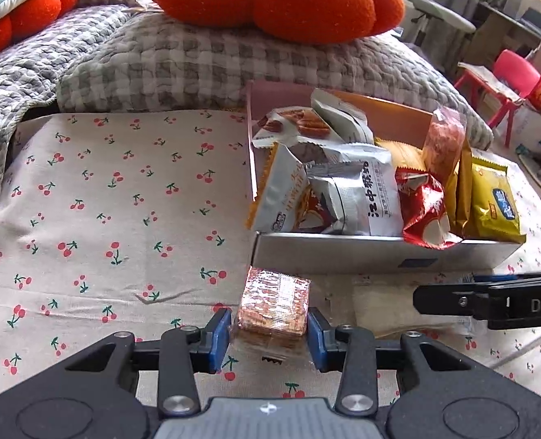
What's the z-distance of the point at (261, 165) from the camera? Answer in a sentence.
Its depth is about 21.7 cm.

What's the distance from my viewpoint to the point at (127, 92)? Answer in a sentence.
It's roughly 27.3 cm from the lens.

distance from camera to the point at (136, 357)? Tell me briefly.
8.3 cm or so.

